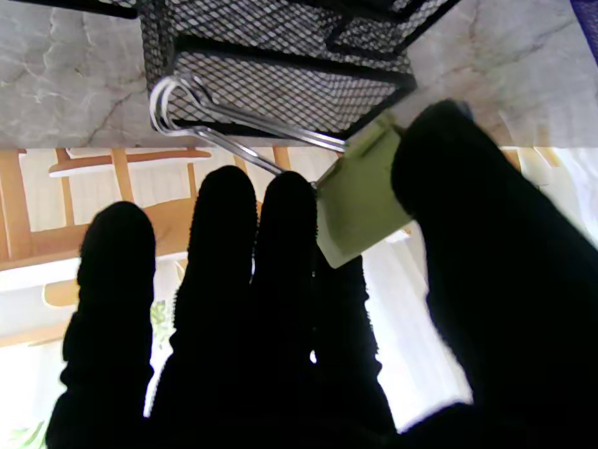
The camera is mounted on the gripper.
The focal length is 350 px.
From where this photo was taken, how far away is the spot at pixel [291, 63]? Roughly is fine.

12 centimetres or so.

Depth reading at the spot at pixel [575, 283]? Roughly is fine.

It's roughly 5 centimetres from the lens.

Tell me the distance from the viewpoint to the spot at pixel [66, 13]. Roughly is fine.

The depth is 18 centimetres.

